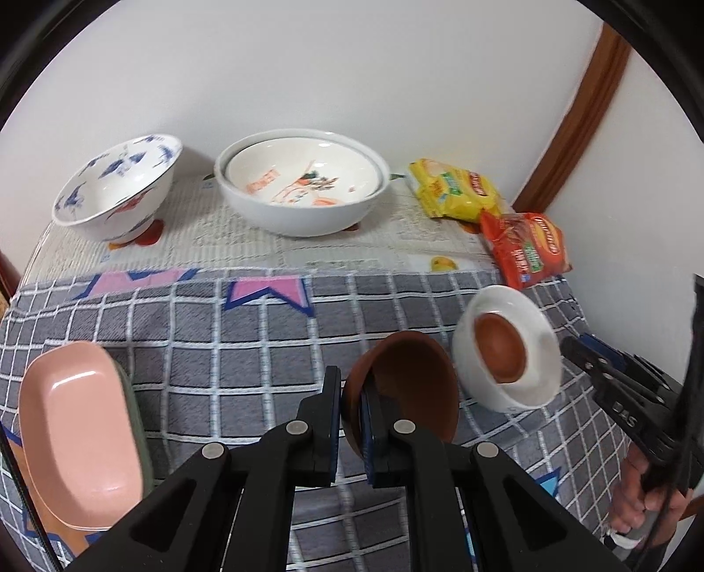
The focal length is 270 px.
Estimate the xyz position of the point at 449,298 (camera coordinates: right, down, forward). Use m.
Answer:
(0.110, -0.008, 0.278)

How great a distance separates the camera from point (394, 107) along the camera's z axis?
32.0cm

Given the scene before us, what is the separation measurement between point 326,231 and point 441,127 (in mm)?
298

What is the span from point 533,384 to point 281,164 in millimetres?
396

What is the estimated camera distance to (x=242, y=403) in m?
0.18

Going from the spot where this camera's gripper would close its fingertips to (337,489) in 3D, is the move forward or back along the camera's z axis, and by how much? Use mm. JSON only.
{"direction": "forward", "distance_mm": 23}

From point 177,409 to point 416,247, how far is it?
11.92 inches

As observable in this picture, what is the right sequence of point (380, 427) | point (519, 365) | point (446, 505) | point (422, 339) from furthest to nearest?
1. point (519, 365)
2. point (422, 339)
3. point (380, 427)
4. point (446, 505)

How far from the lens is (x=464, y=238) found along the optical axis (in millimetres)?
358

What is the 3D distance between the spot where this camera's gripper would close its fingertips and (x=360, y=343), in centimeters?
10.2

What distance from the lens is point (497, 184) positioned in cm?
48.8

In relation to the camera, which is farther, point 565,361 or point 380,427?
point 565,361

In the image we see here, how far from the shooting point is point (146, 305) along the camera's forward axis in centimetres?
19.0

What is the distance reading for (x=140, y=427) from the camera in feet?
0.44

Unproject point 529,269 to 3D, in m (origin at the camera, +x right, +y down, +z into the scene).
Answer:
(0.232, -0.046, 0.287)

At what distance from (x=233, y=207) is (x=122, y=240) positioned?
153 millimetres

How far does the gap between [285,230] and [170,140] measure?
0.21 m

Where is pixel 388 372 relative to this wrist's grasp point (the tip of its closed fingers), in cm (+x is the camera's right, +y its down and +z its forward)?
(2.0, -0.3, -0.2)

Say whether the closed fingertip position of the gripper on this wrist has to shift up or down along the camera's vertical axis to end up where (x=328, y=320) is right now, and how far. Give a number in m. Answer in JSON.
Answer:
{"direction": "up", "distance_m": 0.023}

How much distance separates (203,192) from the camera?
1.003 ft

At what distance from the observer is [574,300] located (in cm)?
35.0

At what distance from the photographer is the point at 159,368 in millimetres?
177

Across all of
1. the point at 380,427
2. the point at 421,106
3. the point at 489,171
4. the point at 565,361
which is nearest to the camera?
the point at 380,427

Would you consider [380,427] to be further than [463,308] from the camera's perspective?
No

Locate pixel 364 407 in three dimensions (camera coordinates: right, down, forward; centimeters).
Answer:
(0.6, 3.6, 9.1)

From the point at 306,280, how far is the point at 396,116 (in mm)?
299
